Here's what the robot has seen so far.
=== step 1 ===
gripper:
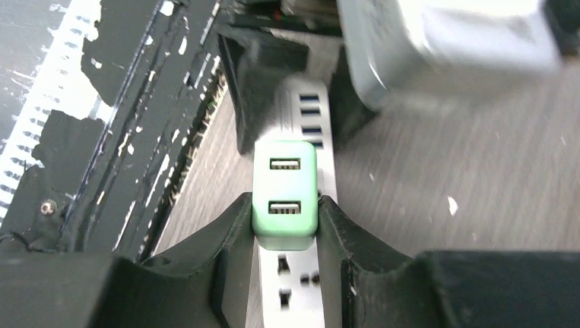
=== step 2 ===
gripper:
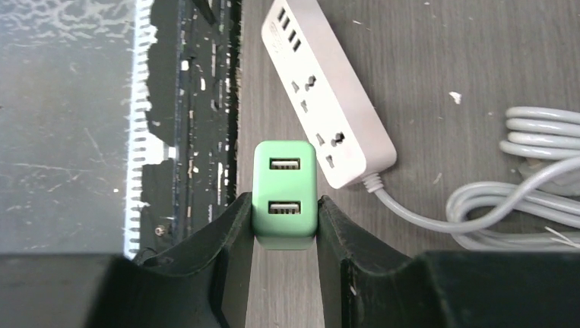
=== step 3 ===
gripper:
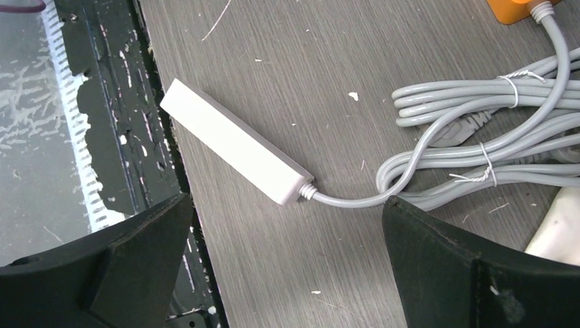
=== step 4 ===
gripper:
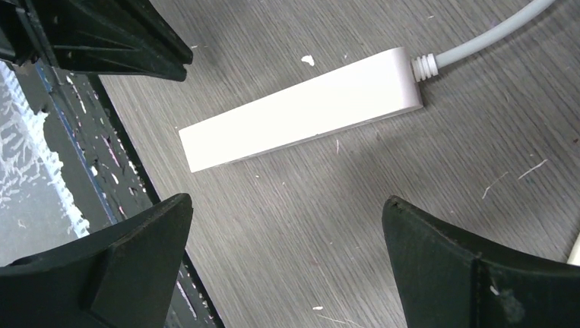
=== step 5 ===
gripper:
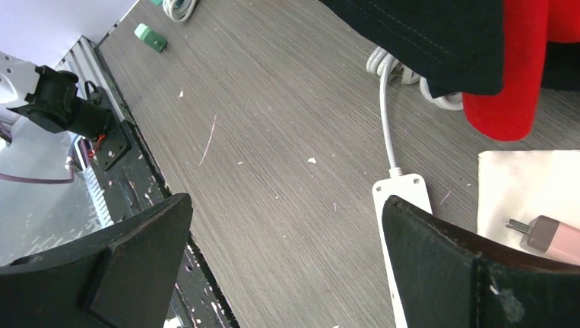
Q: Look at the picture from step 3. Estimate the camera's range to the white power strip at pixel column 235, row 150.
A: 283 mm
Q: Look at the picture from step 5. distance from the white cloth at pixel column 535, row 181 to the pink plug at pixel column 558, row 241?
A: 61 mm
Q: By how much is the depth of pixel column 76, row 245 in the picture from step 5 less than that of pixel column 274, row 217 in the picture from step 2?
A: 35 mm
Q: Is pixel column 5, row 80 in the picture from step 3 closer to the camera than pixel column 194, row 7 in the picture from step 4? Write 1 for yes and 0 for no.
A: 0
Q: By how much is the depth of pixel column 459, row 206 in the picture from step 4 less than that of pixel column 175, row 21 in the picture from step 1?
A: 53 mm
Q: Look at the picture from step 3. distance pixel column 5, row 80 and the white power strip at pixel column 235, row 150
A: 384 mm
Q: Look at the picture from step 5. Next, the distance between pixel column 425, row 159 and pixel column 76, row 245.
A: 321 mm
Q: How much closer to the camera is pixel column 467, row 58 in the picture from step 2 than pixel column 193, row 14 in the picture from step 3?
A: 113 mm
